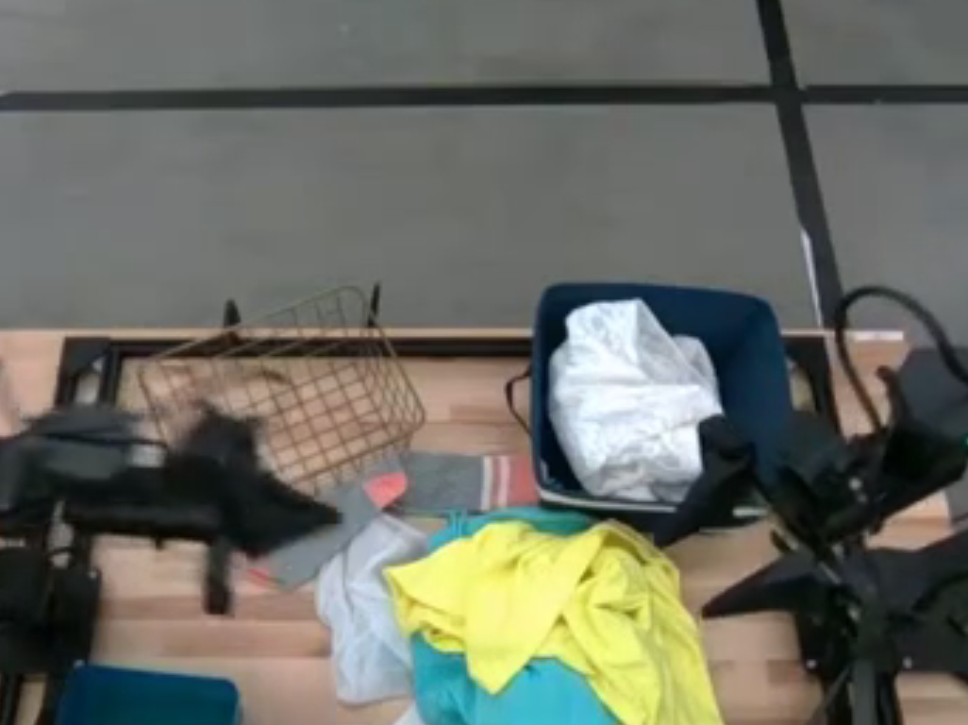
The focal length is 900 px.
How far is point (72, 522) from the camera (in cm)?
68.2
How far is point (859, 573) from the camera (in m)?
0.539
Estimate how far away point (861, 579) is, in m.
0.536
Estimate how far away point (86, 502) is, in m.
0.642
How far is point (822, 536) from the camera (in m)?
0.587
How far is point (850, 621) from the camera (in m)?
0.579
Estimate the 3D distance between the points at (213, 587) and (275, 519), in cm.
8.2
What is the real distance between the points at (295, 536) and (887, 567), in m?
0.582
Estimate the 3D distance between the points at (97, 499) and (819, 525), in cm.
49.3
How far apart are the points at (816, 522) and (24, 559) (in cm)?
74.0
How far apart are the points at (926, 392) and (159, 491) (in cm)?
51.8
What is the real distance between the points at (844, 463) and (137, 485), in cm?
48.9
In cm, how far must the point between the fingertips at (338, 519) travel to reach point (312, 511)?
2.3
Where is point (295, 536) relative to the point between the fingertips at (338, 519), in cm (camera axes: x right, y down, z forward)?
-3.3, 1.3, -0.7
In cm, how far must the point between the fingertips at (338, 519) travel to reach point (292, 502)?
3.8
